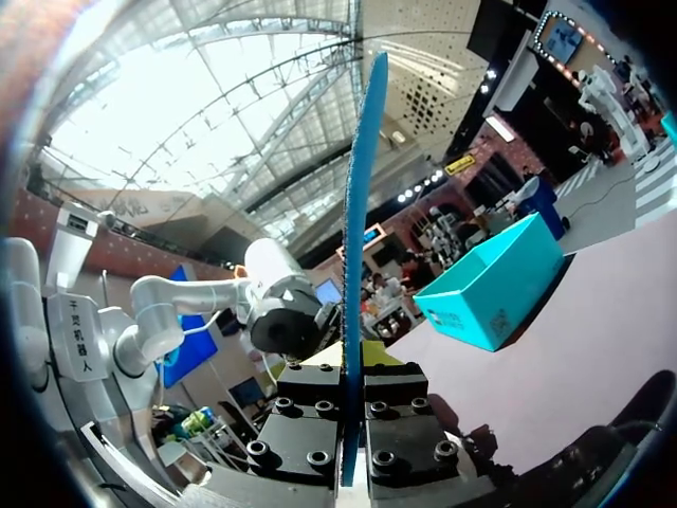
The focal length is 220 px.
The depth of pixel <233, 95> is 322.2 centimeters.
Of pixel <350, 70> and pixel <468, 388>, nearest the camera position is pixel <468, 388>.
The segment joining pixel <246, 180> and pixel <468, 388> has a length of 567.1 centimeters.
Pixel <270, 266> lies at roughly 35.1 centimeters from the camera.
The vector from pixel <213, 344> to pixel <270, 266> has a length of 112.8 centimeters.
The camera is separated from pixel <213, 344> by 107.9 centimeters.
